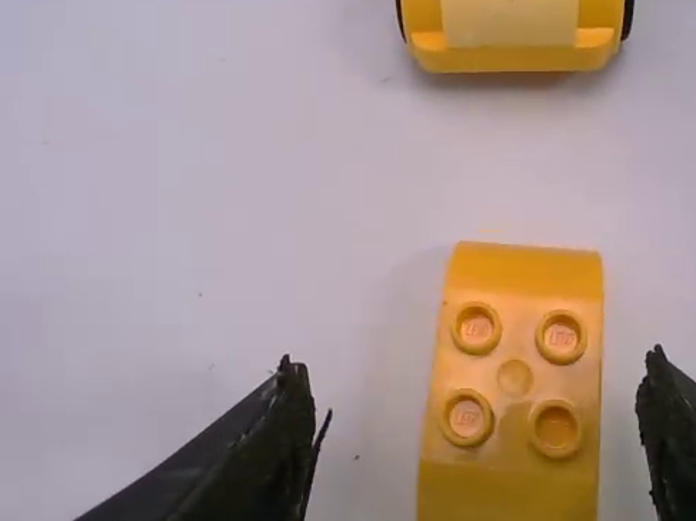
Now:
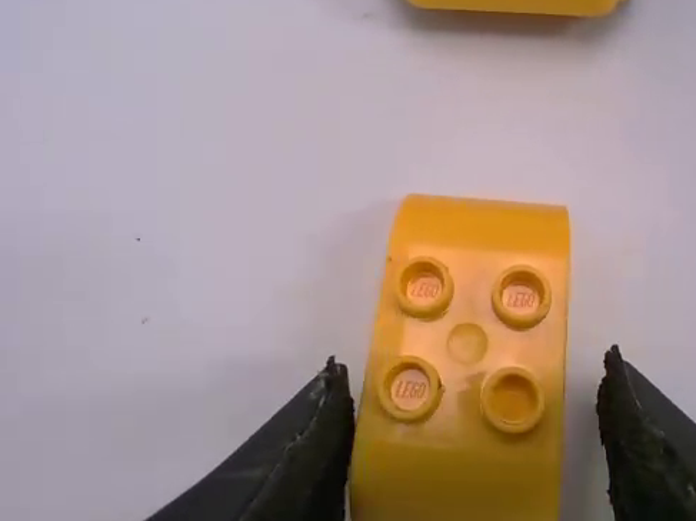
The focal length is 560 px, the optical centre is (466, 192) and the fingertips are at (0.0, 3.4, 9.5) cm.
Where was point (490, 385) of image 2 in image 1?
[536, 415]
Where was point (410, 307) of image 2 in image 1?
[465, 345]
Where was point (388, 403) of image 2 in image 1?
[448, 431]
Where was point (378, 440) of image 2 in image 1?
[438, 467]
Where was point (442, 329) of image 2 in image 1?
[492, 364]
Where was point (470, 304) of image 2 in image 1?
[517, 343]
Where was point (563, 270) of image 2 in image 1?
[598, 312]
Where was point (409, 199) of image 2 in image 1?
[460, 246]
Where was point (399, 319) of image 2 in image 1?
[455, 355]
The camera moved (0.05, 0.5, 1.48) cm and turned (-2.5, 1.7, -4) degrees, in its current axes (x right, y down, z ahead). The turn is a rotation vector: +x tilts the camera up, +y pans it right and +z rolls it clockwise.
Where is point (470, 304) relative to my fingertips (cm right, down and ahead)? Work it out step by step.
Same point in image 1: (517, 343)
Lens distortion: too large to triangulate
Estimated depth ≈ 9.0 cm
Right of the camera = (x − centre x) × depth ÷ focal length = (470 − 466) × 9.0 ÷ 560 = 0.1 cm
Down from the camera = (y − centre y) × depth ÷ focal length = (304 − 192) × 9.0 ÷ 560 = 1.8 cm
From the fingertips = (right, down, depth) − fingertips = (0.1, 1.8, 9.0) − (0.0, 3.4, 9.5) = (0.1, -1.6, -0.5) cm
Would the fingertips close on that exact spot? maybe
